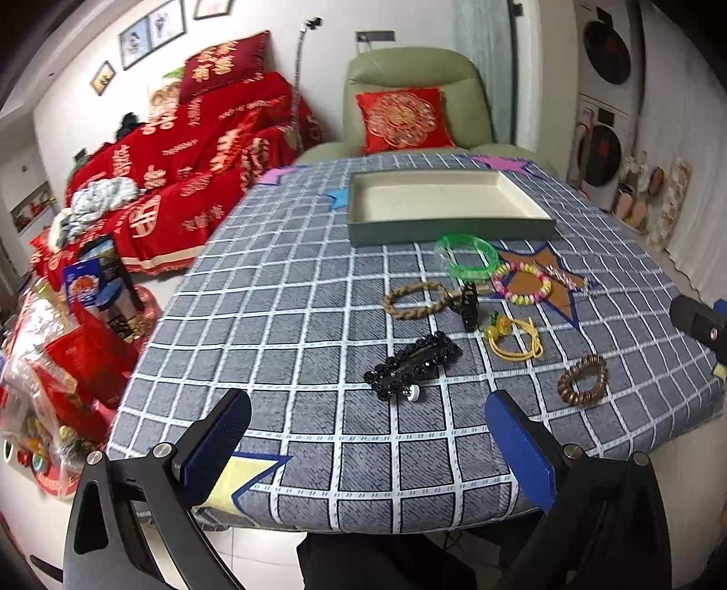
**Question:** need width of the black beaded hair clip seen at column 415, row 363
(Unit: cm) Digits only.
**Answer:** 2.8

**Question:** I'm trying to tell which is farther from the camera, the tray or the black beaded hair clip seen at column 415, row 363.
**Answer:** tray

